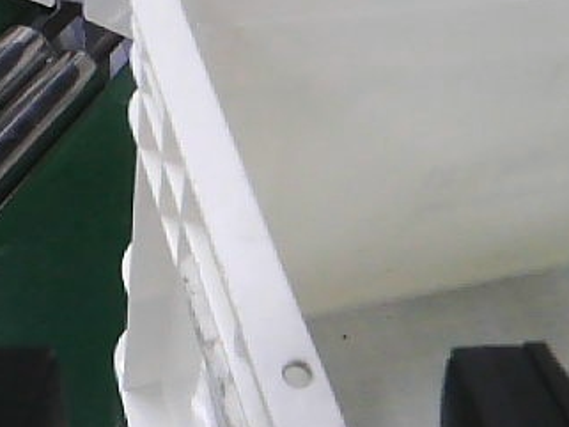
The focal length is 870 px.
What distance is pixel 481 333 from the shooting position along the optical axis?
46.1cm

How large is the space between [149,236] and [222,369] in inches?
4.63

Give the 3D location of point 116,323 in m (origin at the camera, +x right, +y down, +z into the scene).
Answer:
(-0.085, 0.056, 0.439)

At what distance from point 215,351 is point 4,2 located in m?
0.442

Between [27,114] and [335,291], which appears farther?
[27,114]

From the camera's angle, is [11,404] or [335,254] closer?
[11,404]

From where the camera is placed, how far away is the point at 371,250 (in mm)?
417

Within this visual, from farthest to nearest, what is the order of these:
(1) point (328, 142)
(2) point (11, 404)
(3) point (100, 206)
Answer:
(3) point (100, 206)
(1) point (328, 142)
(2) point (11, 404)

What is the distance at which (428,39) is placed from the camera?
1.037 ft

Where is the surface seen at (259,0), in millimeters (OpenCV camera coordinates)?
(-8, -68, 278)

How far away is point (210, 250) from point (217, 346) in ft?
0.078

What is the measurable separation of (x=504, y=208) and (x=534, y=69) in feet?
0.310

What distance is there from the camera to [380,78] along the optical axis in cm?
32.3

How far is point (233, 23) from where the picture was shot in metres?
0.281

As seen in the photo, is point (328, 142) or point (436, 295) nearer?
point (328, 142)

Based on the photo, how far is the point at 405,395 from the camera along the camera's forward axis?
43.1 cm

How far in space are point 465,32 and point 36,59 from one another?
327 millimetres

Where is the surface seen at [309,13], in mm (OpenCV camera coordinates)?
(8, -67, 288)

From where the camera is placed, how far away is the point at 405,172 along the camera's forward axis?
37.6 cm

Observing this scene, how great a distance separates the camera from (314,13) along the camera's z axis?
11.37 inches

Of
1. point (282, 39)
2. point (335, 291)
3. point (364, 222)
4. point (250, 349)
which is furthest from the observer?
point (335, 291)

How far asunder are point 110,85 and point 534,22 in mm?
306

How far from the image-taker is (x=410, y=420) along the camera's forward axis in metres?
0.423
